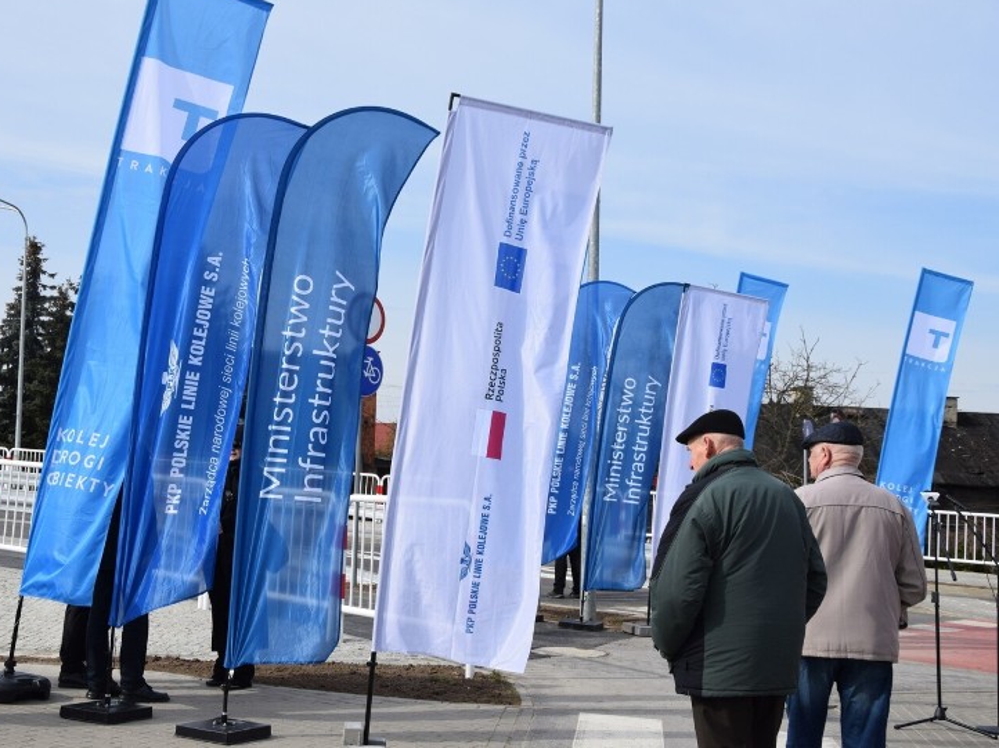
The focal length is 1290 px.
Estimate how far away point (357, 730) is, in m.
7.535
